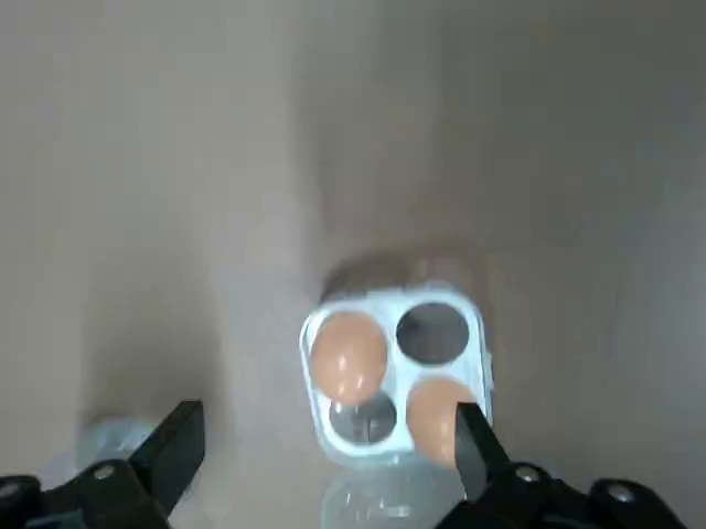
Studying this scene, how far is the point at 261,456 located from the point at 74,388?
0.466 feet

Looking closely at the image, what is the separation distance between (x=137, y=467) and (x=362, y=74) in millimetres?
222

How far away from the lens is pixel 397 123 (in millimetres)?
249

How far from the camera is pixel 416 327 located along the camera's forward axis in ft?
0.847

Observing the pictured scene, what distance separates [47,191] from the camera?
0.894 ft

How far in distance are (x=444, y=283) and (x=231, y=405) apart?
16.8 cm

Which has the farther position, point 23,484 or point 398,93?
point 398,93

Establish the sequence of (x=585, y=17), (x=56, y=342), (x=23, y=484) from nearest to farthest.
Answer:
(x=23, y=484), (x=585, y=17), (x=56, y=342)

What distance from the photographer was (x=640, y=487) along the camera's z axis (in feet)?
0.293

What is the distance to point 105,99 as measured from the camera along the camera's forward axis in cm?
25.8

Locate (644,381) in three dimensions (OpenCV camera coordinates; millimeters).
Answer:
(186, 72, 273)

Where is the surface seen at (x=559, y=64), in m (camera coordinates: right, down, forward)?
(0.114, -0.115, 0.237)

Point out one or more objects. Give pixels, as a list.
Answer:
- clear egg carton (393,370)

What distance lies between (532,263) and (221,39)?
0.228 m

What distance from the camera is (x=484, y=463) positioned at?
105mm

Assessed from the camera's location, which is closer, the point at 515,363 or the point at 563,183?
the point at 563,183

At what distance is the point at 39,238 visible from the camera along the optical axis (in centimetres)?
28.0

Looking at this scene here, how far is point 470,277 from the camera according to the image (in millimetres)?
265
